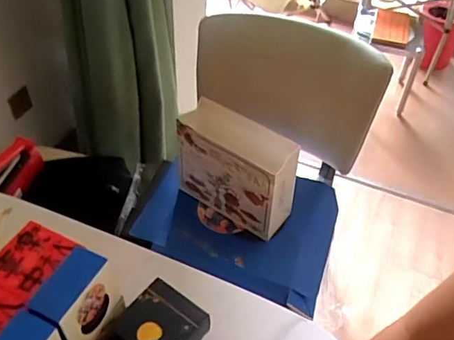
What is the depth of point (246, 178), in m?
1.067
